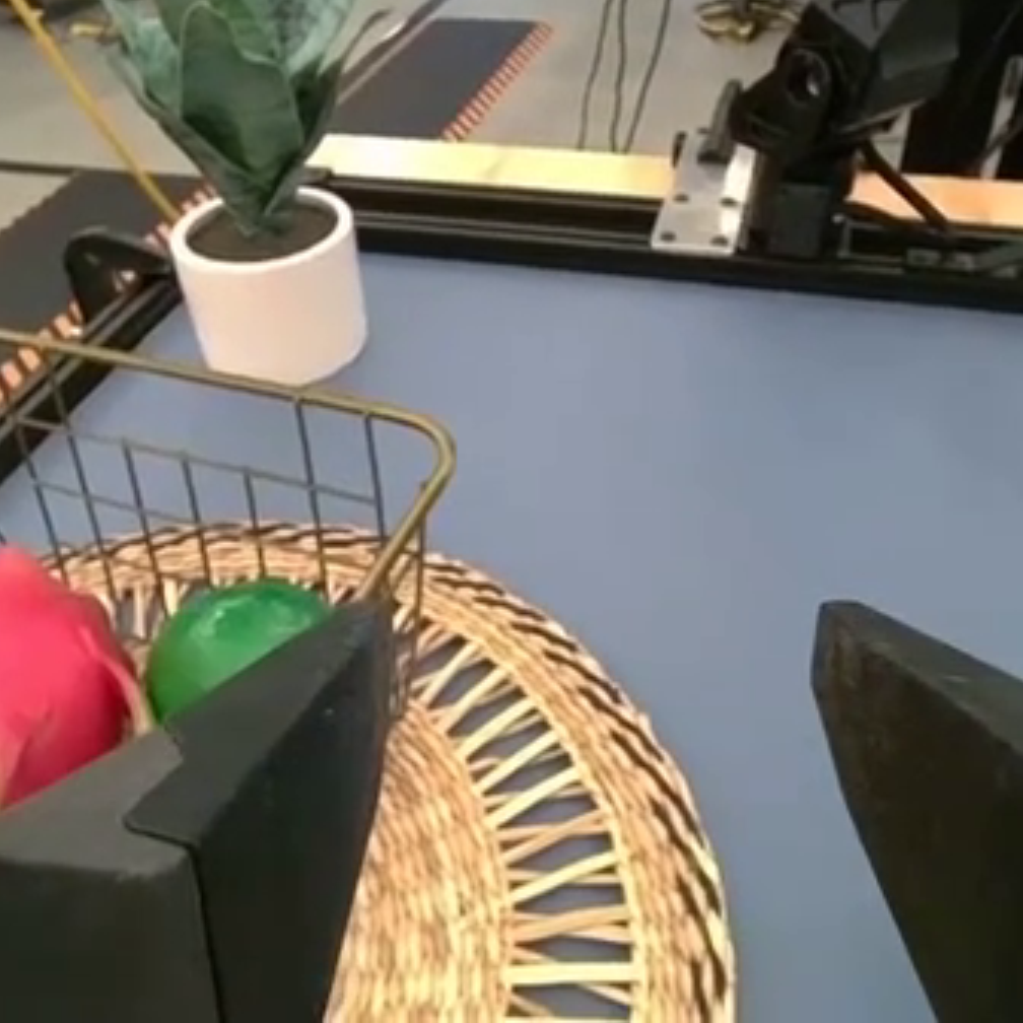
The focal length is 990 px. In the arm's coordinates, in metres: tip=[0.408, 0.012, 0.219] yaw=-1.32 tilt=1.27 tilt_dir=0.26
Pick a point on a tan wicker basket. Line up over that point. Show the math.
Tan wicker basket: at (506, 844)
Spot straight below the gripper: below the picture
Offset right in the picture ≈ -0.020 m
Offset up in the picture ≈ 0.107 m
Picture right, in the arm's axes = (cos(yaw), sin(yaw)) = (cos(-1.32), sin(-1.32)) = (0.248, -0.969)
Picture up, in the arm's axes = (-sin(yaw), cos(yaw)) = (0.969, 0.248)
Move = offset right * picture right + offset up * picture up = -0.020 * (0.248, -0.969) + 0.107 * (0.969, 0.248) = (0.099, 0.046) m
Goal = tip + move = (0.408, 0.012) + (0.099, 0.046) = (0.507, 0.058) m
Distance to move = sqrt(0.099^2 + 0.046^2) = 0.109 m
Lined up before the move (within 0.02 m)? 0.109 >= 0.02, so no
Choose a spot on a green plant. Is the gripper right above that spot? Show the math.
Green plant: at (239, 95)
Spot straight below the gripper: below the picture
Offset right in the picture ≈ -0.130 m
Offset up in the picture ≈ 0.366 m
Picture right, in the arm's axes = (cos(yaw), sin(yaw)) = (cos(-1.32), sin(-1.32)) = (0.248, -0.969)
Picture up, in the arm's axes = (-sin(yaw), cos(yaw)) = (0.969, 0.248)
Move = offset right * picture right + offset up * picture up = -0.130 * (0.248, -0.969) + 0.366 * (0.969, 0.248) = (0.322, 0.217) m
Goal = tip + move = (0.408, 0.012) + (0.322, 0.217) = (0.730, 0.229) m
Distance to move = sqrt(0.322^2 + 0.217^2) = 0.388 m
Lined up (within 0.02 m)? 0.388 >= 0.02, so no
